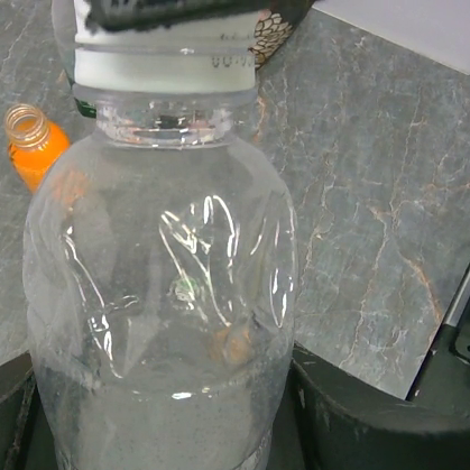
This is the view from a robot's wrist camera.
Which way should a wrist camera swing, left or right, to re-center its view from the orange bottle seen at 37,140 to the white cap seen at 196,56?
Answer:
right
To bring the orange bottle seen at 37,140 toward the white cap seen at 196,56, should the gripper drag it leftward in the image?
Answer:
no
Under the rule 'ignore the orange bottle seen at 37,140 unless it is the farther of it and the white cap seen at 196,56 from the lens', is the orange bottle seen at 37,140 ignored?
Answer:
no
